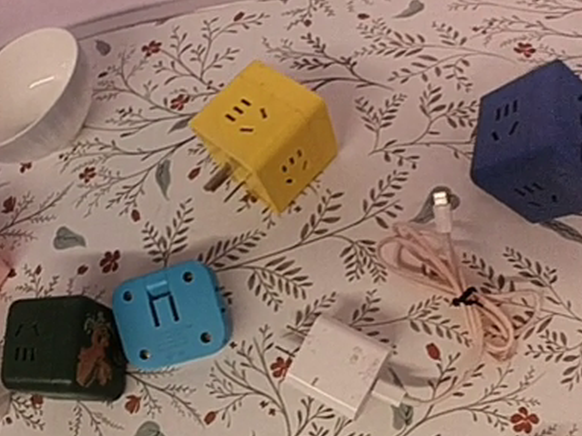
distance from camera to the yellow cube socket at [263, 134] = 28.0 centimeters
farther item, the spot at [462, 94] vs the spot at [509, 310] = The spot at [462, 94]
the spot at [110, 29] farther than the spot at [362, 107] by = 10.4 centimeters
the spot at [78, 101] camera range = 35.1 centimeters
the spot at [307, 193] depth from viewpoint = 32.7 centimeters
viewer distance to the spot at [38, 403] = 30.6 centimeters
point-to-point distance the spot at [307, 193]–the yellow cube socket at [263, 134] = 6.1 centimeters
